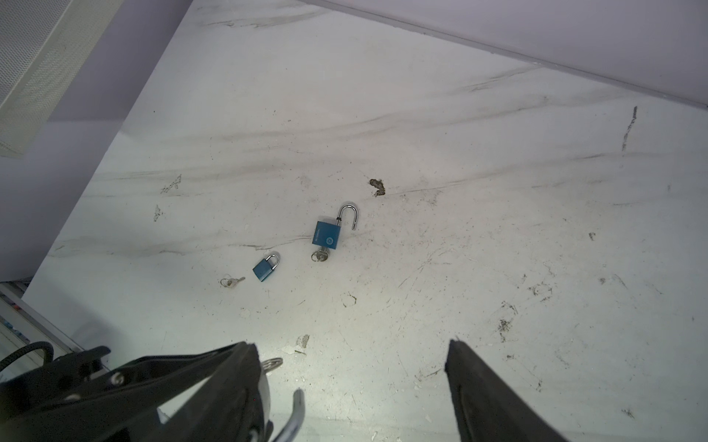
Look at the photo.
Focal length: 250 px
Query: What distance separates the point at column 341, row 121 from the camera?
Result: Around 0.430 m
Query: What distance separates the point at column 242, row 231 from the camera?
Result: Around 0.416 m
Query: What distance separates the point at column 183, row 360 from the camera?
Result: Around 0.131 m
